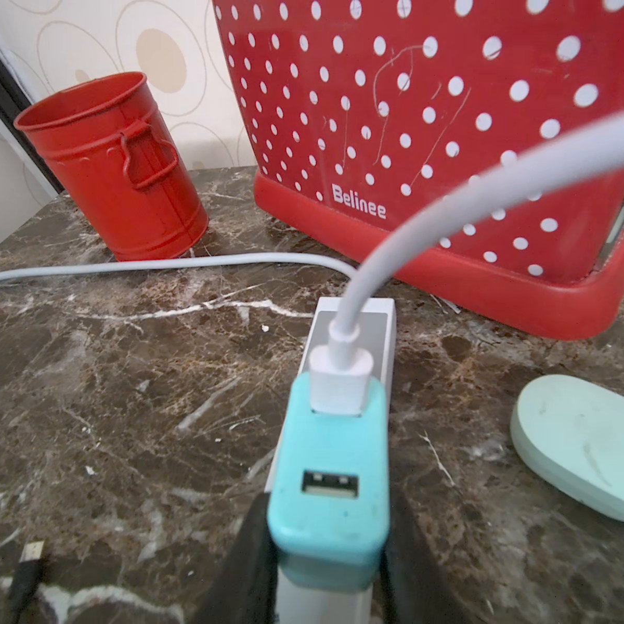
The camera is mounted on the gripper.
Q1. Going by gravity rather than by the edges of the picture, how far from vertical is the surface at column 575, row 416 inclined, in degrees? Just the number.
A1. 87

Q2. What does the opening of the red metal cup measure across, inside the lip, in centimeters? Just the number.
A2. 9

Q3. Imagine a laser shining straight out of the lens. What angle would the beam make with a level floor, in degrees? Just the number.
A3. 46

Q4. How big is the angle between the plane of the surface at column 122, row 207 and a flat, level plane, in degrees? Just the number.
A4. 87

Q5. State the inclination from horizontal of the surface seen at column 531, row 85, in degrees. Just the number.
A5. 85

